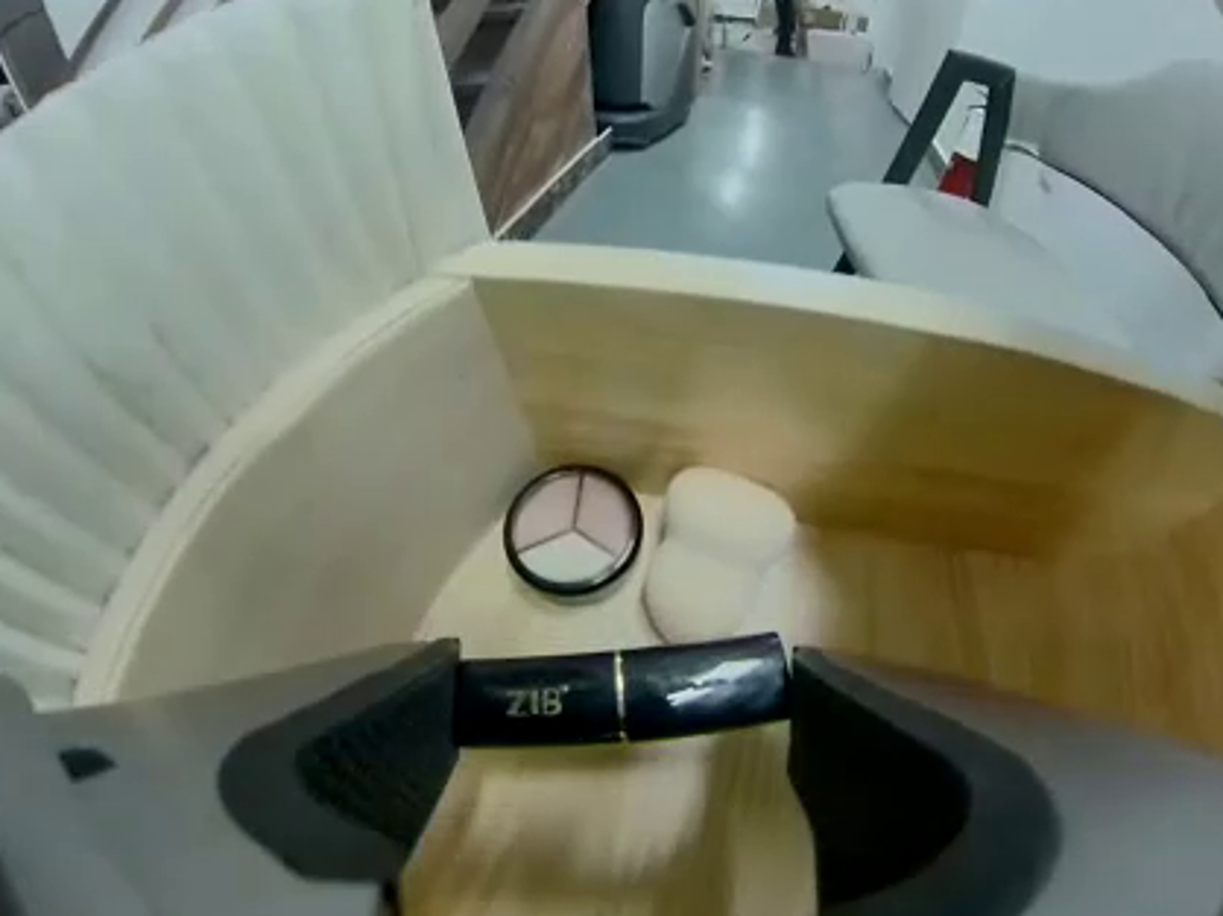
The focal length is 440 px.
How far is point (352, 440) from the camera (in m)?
0.096
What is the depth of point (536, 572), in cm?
14.6
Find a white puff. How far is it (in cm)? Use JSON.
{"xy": [718, 542], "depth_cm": 12.7}
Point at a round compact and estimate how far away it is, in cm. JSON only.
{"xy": [569, 531], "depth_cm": 15.4}
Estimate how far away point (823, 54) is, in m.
2.910
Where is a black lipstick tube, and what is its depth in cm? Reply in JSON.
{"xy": [689, 692], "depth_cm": 8.7}
